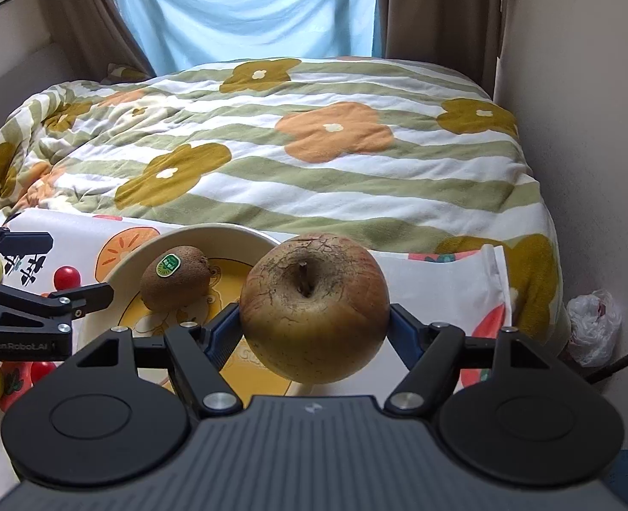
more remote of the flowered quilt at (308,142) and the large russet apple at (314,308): the flowered quilt
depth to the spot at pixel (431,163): 24.3 inches
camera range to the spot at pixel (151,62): 52.2 inches
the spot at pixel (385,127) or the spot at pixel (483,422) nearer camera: the spot at pixel (483,422)
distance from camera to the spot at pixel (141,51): 49.1 inches
